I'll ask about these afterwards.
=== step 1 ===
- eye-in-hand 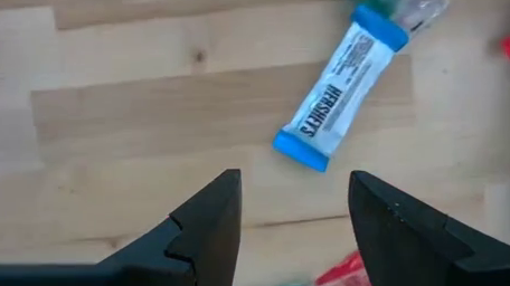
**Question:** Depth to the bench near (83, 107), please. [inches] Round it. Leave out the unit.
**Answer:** 8

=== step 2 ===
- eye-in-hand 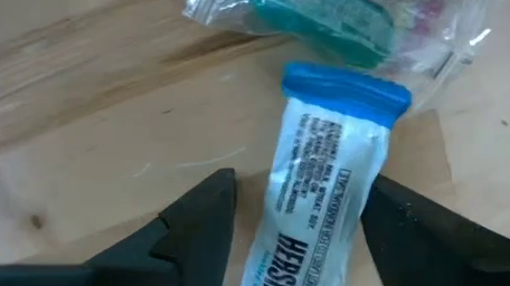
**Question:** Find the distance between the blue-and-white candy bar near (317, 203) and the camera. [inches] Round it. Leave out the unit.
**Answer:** 4

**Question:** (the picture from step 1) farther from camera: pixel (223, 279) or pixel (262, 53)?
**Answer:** pixel (262, 53)

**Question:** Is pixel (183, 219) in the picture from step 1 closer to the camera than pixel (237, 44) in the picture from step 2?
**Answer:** yes

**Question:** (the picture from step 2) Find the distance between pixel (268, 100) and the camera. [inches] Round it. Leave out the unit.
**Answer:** 4

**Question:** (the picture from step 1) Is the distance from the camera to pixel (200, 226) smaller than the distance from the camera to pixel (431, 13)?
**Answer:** yes

